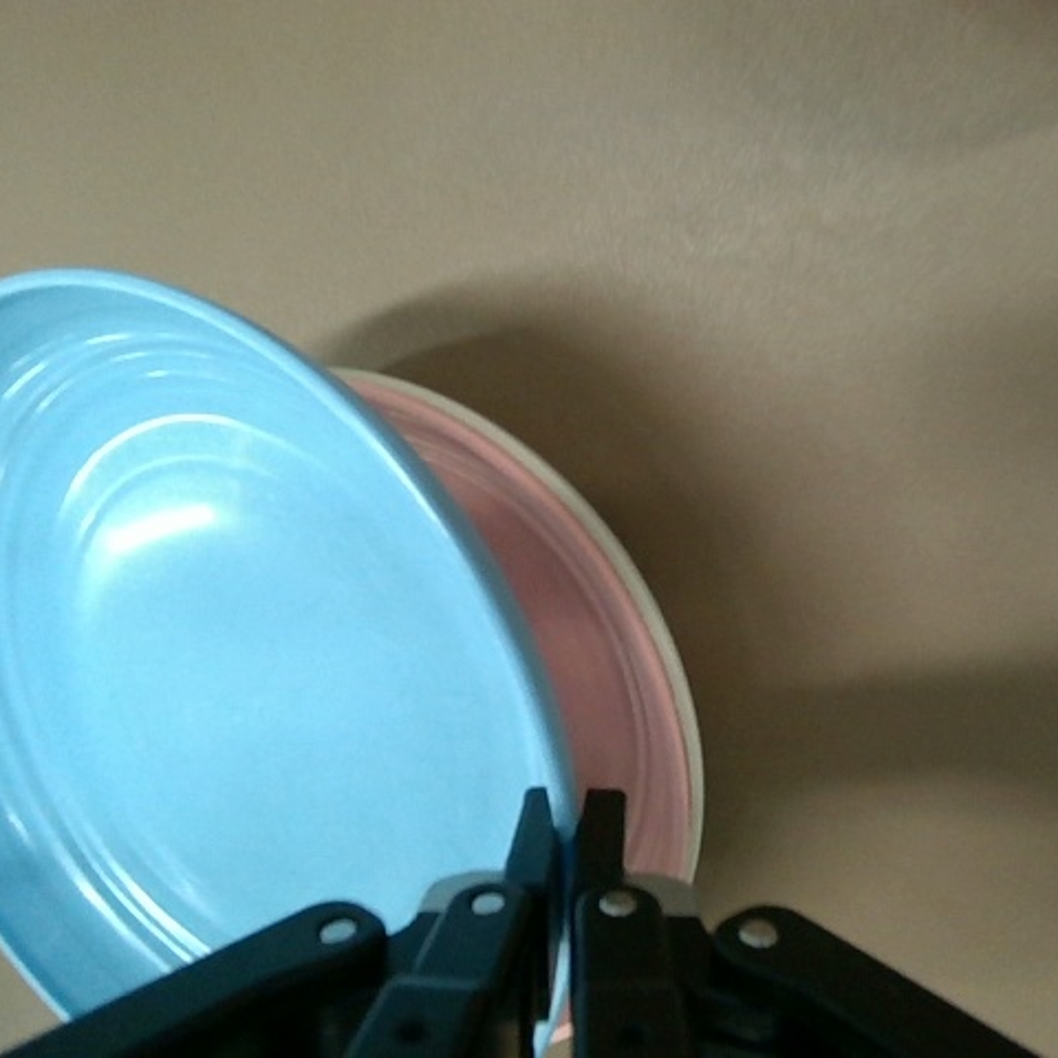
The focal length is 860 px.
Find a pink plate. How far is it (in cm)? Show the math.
Position in the image: (589, 607)
Edges: (445, 398), (700, 836)
Size in pixels = √((700 − 445)² + (836 − 398)²) = 507 px
Actual size ≈ 12.0 cm
Distance = focal length × actual size ÷ size in pixels = 860 × 12.0 ÷ 507 = 20.4 cm
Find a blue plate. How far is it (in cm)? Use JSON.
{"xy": [236, 693], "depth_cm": 19.2}
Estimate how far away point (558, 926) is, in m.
0.137
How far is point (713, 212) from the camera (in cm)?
19.0
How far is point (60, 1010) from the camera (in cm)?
22.1
